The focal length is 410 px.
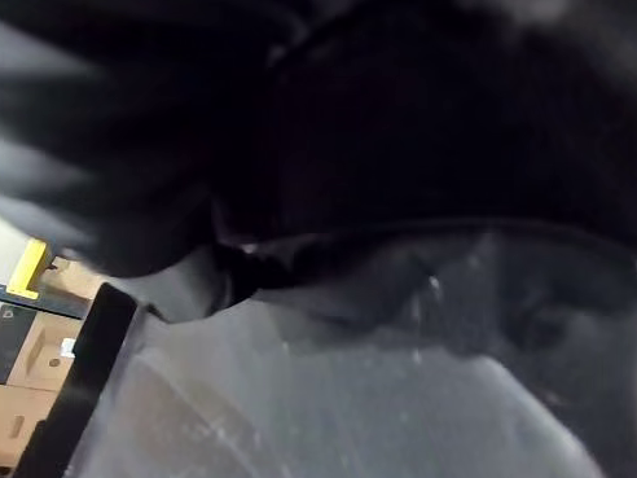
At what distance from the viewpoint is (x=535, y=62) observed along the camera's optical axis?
0.375 feet

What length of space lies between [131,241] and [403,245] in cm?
7.4

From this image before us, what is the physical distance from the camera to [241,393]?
145 millimetres

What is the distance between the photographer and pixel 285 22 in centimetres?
6.6

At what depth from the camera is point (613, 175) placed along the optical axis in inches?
4.66

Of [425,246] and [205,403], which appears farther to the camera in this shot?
[205,403]

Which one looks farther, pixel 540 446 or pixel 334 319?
pixel 334 319

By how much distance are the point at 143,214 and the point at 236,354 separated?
90 mm

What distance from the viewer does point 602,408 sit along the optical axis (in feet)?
0.32

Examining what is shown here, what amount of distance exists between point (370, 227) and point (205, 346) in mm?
98

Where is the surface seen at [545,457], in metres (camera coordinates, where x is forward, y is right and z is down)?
(0.099, 0.054, 0.052)

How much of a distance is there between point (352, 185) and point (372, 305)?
3.6cm

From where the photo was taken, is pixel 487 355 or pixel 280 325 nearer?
pixel 487 355

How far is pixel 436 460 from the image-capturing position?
4.19 inches

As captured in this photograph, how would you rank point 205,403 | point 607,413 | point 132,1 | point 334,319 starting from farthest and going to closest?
1. point 205,403
2. point 334,319
3. point 607,413
4. point 132,1

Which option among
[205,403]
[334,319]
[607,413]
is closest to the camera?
[607,413]

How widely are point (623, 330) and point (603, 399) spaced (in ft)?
0.06

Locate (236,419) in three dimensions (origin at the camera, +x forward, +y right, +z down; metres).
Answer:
(0.143, -0.029, 0.063)

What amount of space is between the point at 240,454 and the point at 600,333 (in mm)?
114

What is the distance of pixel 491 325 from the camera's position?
11.3cm

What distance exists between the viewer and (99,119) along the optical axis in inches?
2.32

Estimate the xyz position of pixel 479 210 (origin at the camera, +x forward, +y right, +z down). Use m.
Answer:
(0.120, 0.047, -0.008)

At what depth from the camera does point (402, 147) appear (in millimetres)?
116
